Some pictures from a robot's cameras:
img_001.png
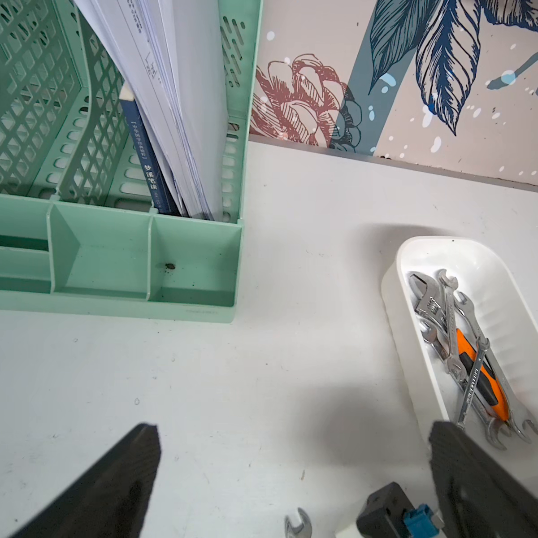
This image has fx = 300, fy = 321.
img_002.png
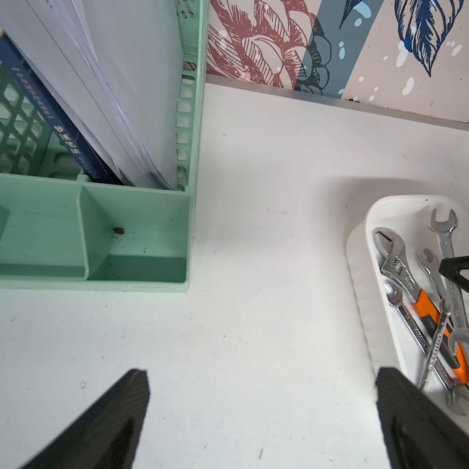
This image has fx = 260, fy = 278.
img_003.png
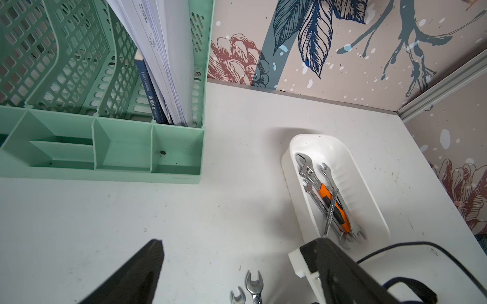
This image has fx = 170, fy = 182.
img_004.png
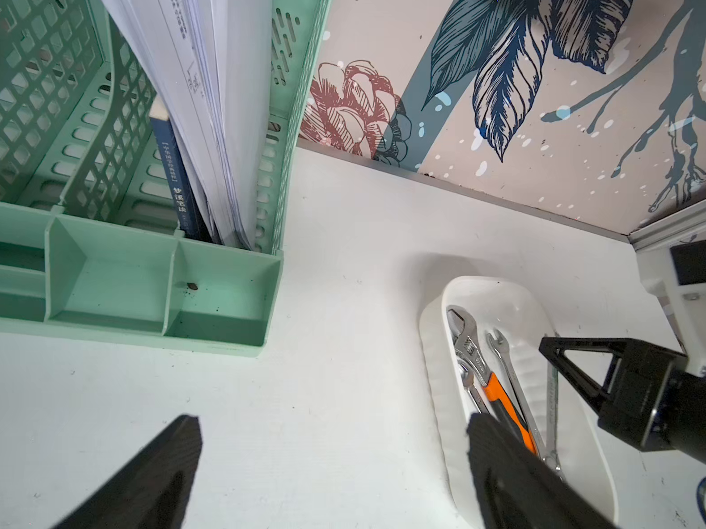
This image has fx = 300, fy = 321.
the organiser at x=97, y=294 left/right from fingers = 8.0 in to the left
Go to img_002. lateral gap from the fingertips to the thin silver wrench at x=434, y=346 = 7.9 in to the right
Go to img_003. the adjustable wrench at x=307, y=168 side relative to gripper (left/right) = right
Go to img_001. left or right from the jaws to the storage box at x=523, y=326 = right
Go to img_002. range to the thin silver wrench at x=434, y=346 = 12.1 in
